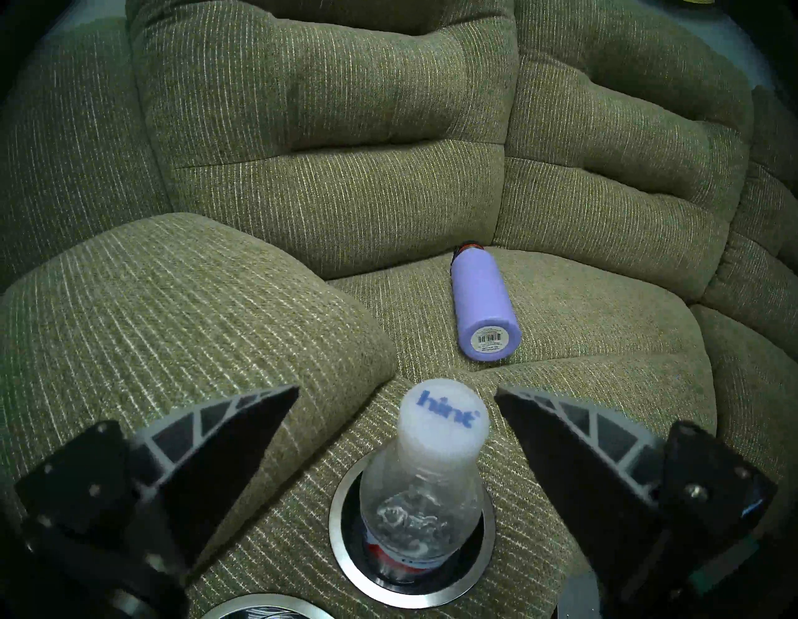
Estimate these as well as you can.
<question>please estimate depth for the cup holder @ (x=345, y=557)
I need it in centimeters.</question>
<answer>Approx. 16.4 cm</answer>
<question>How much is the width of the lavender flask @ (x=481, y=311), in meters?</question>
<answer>Approx. 0.071 m</answer>
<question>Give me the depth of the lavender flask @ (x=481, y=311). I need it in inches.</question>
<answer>Approx. 13.8 in</answer>
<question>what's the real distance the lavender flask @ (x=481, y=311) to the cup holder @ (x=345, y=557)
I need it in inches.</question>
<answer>Approx. 10.6 in</answer>
